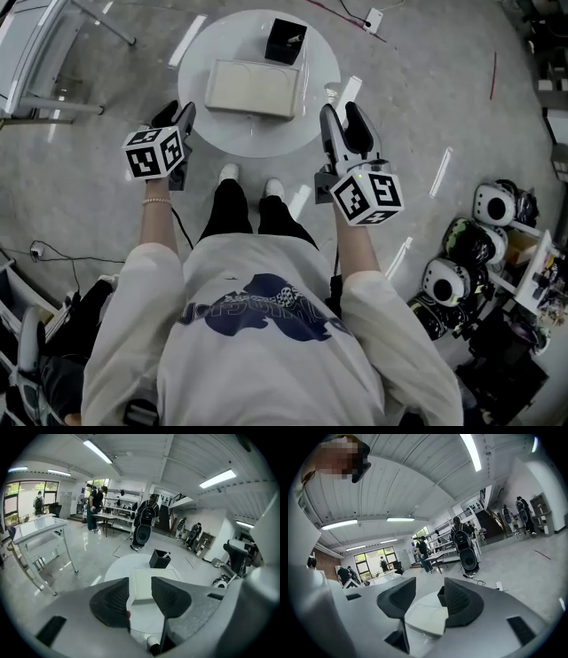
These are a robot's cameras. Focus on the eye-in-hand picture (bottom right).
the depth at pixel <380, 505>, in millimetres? It's 1661 mm away.
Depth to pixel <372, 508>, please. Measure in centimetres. The camera is 158.2 cm from pixel <372, 508>.
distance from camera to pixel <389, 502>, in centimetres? Its depth is about 171.4 cm.
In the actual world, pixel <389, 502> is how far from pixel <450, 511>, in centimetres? It comes to 265.9 cm.
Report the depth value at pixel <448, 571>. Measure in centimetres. It's about 225.9 cm away.
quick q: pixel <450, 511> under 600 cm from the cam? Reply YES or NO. YES.
